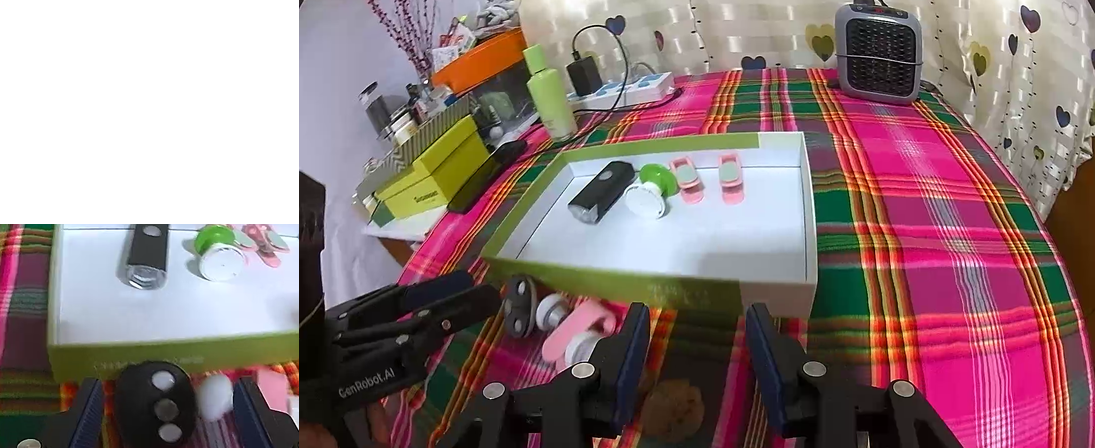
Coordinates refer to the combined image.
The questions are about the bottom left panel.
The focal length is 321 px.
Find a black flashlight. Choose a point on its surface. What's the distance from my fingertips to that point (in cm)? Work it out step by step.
Where the fingertips would meet: at (167, 386), depth ≈ 13.1 cm
Black flashlight: at (146, 252), depth ≈ 21.9 cm
Forward = object depth - fingertip depth = 21.9 - 13.1 = 8.8 cm
Right of the fingertips ≈ -1.4 cm
Down from the fingertips ≈ -6.9 cm
Total distance = sqrt(forward^2 + right^2 + down^2) = sqrt(8.8^2 + (-1.4)^2 + (-6.9)^2) = 11.3 cm
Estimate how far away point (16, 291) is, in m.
0.204
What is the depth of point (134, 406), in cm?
14.8
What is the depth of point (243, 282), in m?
0.249
